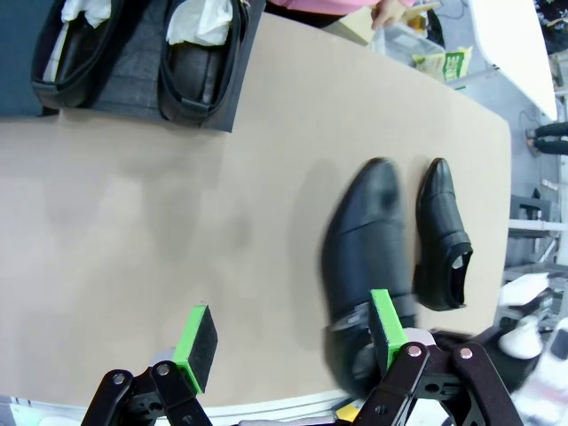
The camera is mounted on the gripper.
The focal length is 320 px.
Q: the camera and the point at (557, 183) more than 580 cm apart? True or false?
A: False.
Q: Determine whether the point at (524, 157) is positioned at a distance of less than 100 cm from the camera. True or false?
A: False.
Q: The point at (528, 152) and the point at (349, 108): which one is nearer to the camera?
A: The point at (349, 108).
